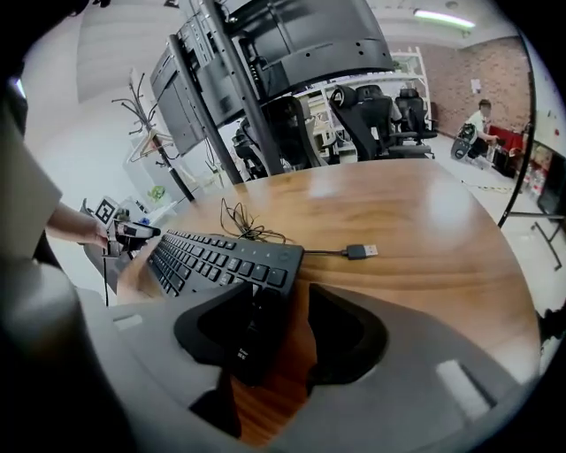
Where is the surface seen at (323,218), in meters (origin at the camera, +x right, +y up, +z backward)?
(0.063, 0.007, -0.202)

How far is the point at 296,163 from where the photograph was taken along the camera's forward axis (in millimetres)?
936

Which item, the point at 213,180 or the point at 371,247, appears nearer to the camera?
the point at 371,247

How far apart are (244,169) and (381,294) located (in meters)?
2.715

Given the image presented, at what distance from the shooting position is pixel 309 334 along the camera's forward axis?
0.097 meters

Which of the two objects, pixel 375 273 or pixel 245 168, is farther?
pixel 245 168

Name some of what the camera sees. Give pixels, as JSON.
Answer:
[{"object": "wooden desk", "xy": [425, 213]}, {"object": "black keyboard", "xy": [222, 257]}]

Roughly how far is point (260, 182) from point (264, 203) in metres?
0.162

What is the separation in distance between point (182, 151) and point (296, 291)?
3.256 feet

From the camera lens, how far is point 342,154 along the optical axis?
2.498m

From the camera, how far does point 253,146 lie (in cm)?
102.5

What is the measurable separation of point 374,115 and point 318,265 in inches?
75.00

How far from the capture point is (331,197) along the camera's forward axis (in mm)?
237

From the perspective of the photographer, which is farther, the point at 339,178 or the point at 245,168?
the point at 245,168

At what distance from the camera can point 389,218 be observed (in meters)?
0.154

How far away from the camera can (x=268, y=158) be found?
0.424 meters

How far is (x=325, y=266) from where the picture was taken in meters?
0.143

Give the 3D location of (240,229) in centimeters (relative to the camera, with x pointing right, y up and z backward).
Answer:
(-8.3, -1.2, -25.8)
